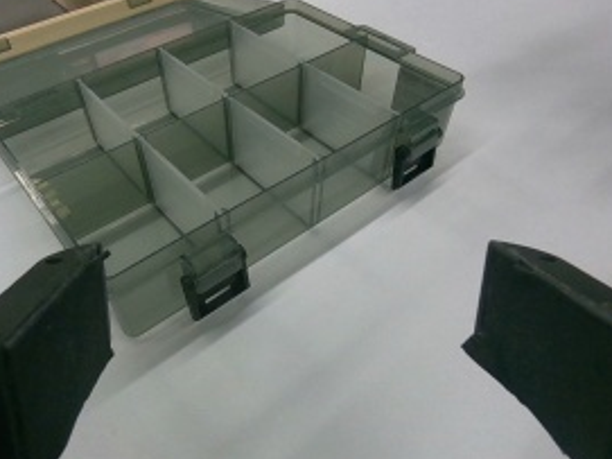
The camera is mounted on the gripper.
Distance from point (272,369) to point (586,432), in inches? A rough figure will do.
5 in
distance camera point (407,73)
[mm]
267 mm
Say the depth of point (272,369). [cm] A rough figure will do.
18 cm
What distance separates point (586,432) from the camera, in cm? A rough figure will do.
7 cm
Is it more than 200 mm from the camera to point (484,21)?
yes
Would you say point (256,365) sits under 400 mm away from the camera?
yes
